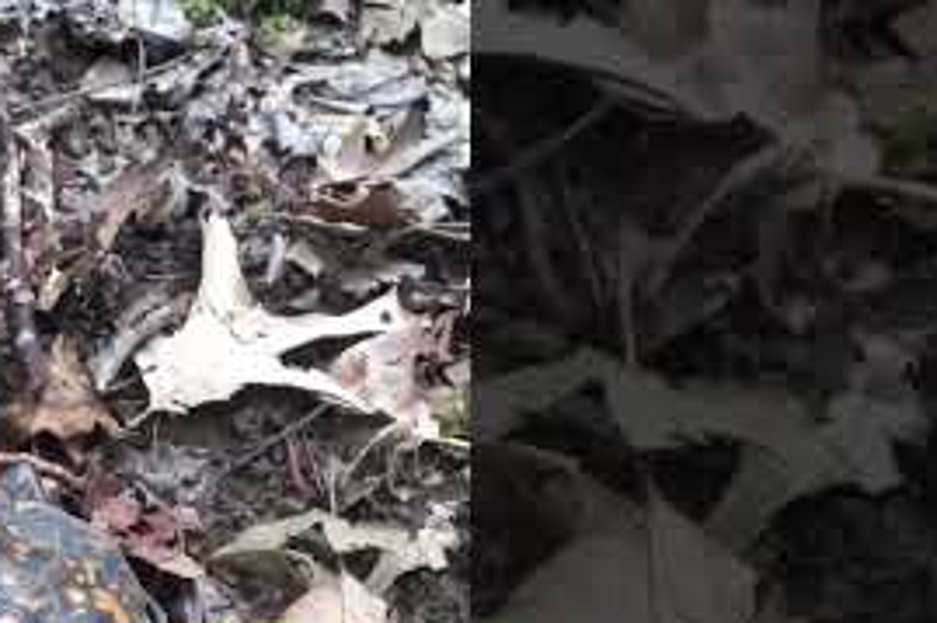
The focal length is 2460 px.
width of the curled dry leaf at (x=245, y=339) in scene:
5 centimeters
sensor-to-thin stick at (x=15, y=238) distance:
72 centimeters
